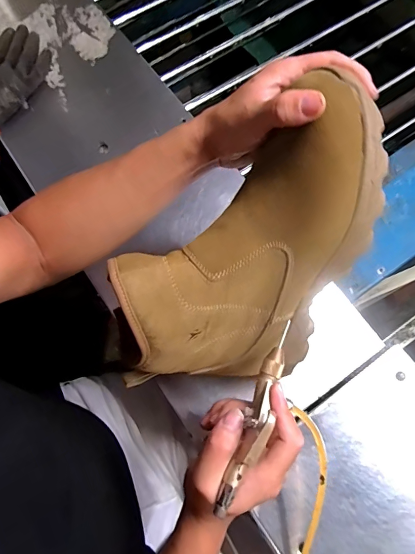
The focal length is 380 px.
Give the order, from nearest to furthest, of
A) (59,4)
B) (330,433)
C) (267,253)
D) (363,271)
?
1. (267,253)
2. (330,433)
3. (363,271)
4. (59,4)

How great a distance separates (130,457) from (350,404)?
0.262m

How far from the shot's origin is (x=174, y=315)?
0.945 ft

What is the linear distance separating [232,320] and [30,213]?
0.214 metres

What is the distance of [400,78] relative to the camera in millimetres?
606

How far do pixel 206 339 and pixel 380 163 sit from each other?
19.0cm

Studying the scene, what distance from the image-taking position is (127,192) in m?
0.352

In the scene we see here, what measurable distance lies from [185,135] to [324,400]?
1.021 feet

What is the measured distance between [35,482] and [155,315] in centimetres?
14.5

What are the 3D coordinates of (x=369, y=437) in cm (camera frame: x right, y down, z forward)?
(17.2, 17.1, 40.8)

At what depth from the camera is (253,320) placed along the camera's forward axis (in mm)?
323

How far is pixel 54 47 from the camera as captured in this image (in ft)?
1.933

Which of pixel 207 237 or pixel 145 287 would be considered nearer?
pixel 145 287

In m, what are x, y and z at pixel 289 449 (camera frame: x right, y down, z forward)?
(0.061, 0.130, 0.288)

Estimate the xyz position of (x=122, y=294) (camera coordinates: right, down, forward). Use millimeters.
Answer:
(-62, 13, 278)

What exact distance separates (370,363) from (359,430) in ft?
0.239

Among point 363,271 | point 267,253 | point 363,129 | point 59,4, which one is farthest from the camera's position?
point 59,4

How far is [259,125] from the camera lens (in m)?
0.278

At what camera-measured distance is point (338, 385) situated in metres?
0.428

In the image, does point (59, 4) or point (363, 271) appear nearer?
point (363, 271)

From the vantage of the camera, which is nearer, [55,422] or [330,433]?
[55,422]

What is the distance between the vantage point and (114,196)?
35.4 cm

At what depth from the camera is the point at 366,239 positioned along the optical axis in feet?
0.952
